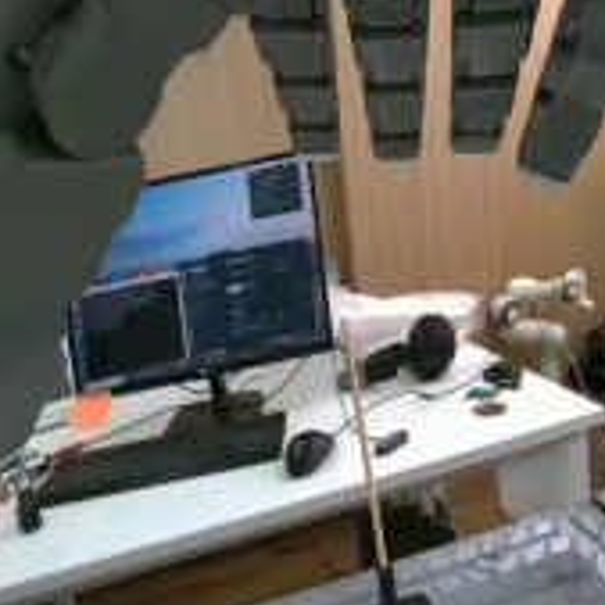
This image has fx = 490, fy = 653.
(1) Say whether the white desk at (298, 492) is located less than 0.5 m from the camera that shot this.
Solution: No
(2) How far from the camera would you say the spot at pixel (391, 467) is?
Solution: ~0.719 m
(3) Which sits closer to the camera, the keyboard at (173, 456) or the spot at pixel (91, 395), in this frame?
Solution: The keyboard at (173, 456)
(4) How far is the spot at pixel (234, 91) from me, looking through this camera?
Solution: ~2.728 m
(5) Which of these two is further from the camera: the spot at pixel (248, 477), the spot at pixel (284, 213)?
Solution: The spot at pixel (284, 213)
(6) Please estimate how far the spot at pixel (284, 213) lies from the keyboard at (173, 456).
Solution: ~0.425 m
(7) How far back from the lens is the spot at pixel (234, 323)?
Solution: ~1.040 m
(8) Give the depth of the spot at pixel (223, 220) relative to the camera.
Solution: ~1.047 m
